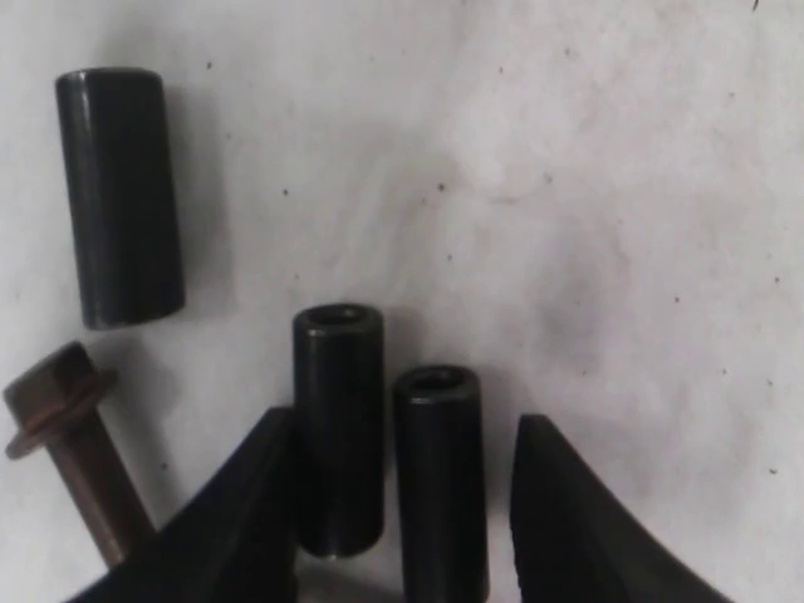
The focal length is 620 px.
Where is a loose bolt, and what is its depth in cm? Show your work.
Location: (63, 440)
Edge pixels: (45, 358), (94, 543)
Apparent span = sqrt((94 - 45)^2 + (543 - 358)^2) = 191 px
Real span ≈ 3.1 cm
Depth = focal length * real span / apparent span = 620 * 3.1 / 191 = 10.1 cm
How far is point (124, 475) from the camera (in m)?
0.105
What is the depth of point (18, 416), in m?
0.099
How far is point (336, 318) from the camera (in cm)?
10.8
